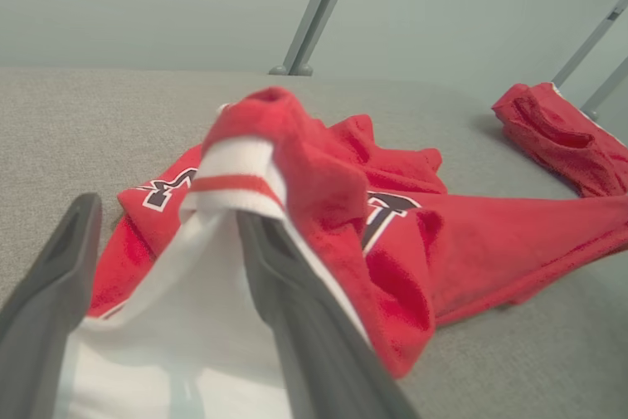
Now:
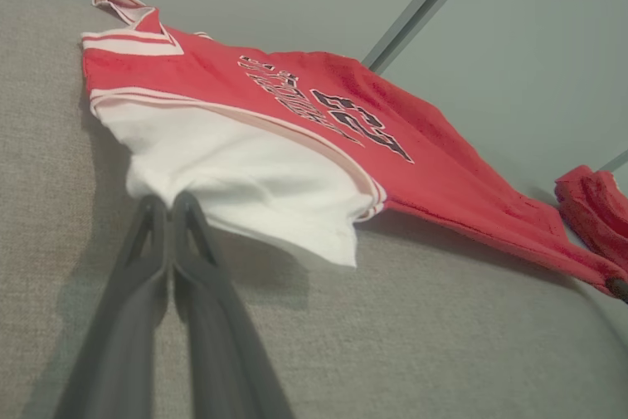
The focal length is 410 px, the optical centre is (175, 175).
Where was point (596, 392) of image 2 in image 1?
[534, 319]
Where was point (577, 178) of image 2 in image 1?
[510, 101]
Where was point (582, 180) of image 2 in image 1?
[515, 101]
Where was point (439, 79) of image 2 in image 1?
[378, 25]
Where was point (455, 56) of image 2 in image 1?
[386, 0]
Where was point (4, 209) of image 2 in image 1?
out of view
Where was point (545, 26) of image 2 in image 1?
out of view
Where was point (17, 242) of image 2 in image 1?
out of view
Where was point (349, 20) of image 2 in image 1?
out of view
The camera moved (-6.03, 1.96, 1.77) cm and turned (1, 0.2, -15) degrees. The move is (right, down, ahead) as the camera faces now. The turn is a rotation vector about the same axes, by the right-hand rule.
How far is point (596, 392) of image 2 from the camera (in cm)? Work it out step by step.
Same point in image 1: (534, 319)
Lens distortion: too large to triangulate
Depth: about 23.4 cm
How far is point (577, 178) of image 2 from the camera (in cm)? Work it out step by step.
Same point in image 1: (510, 101)
Lens distortion: too large to triangulate
Depth: about 42.7 cm
